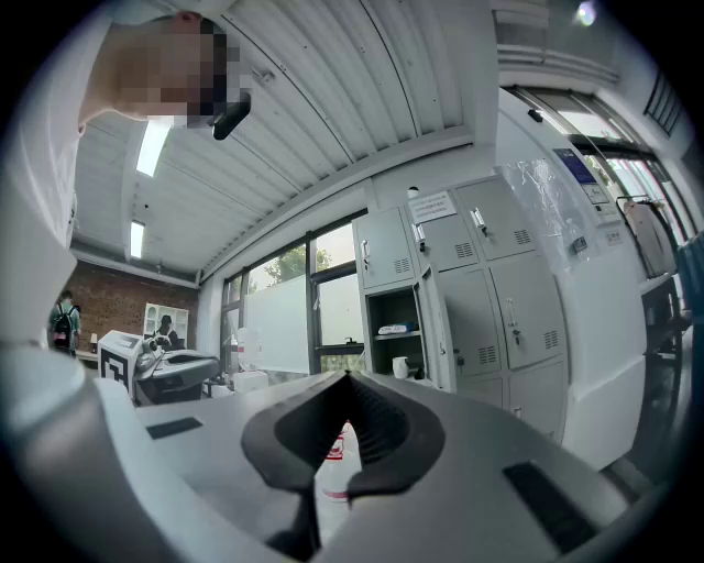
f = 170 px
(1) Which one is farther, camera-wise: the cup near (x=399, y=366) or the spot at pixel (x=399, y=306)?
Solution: the spot at pixel (x=399, y=306)
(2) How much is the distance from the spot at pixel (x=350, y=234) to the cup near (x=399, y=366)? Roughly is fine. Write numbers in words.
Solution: five feet
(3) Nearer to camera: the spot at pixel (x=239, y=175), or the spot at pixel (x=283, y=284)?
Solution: the spot at pixel (x=239, y=175)
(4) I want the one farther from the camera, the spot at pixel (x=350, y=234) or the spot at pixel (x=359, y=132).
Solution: the spot at pixel (x=350, y=234)
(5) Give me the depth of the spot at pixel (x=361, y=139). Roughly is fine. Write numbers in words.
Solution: four feet
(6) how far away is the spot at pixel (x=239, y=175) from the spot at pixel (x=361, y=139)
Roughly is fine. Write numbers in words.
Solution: four feet
